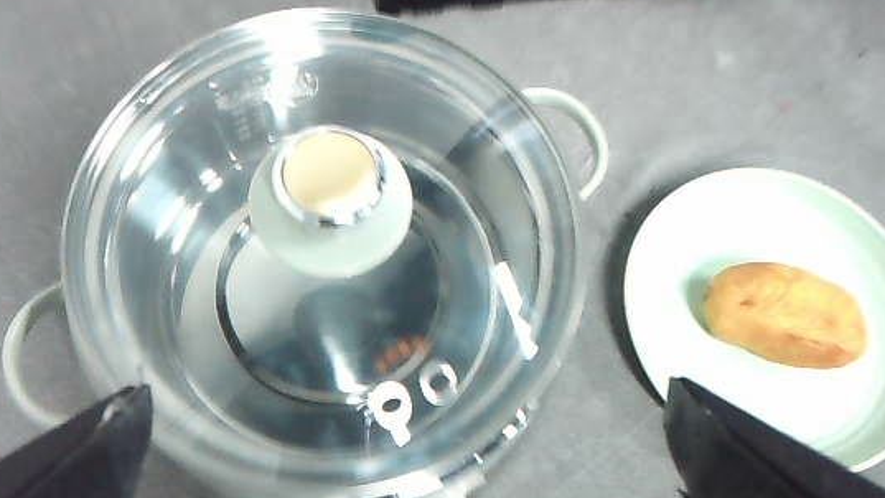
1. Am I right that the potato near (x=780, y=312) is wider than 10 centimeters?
no
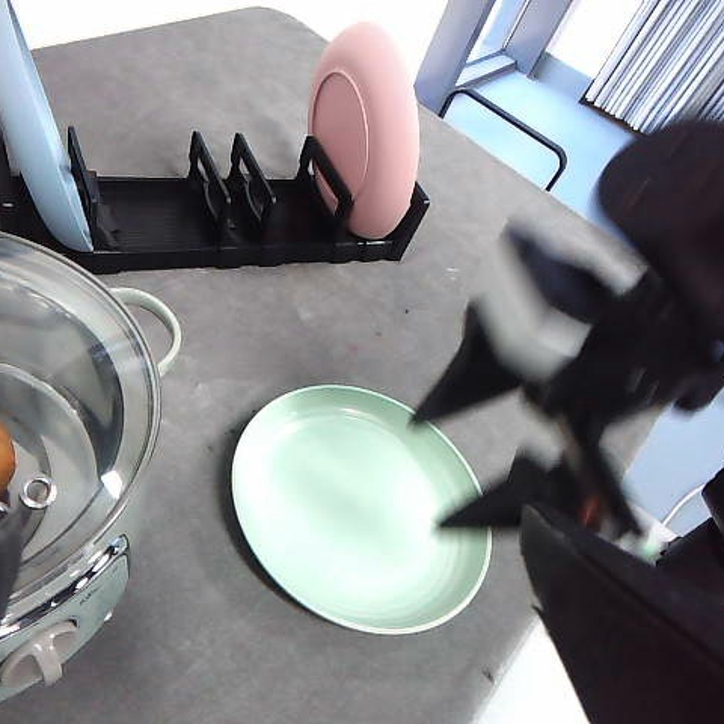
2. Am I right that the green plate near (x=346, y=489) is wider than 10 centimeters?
yes
